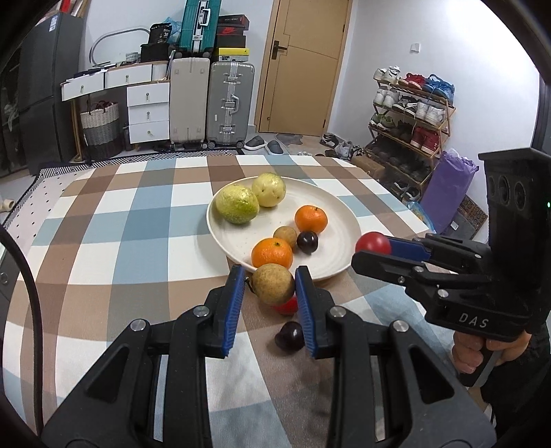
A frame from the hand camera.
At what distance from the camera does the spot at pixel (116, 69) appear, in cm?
About 110.5 cm from the camera.

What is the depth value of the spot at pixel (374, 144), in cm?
Somewhere near 182.0 cm.

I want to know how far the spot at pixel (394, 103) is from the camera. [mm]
Estimated at 1406 mm.

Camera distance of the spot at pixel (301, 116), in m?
Roughly 2.424 m.

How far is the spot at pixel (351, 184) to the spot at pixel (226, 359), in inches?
It comes to 18.0 in.

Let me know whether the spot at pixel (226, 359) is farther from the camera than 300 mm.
Nope.

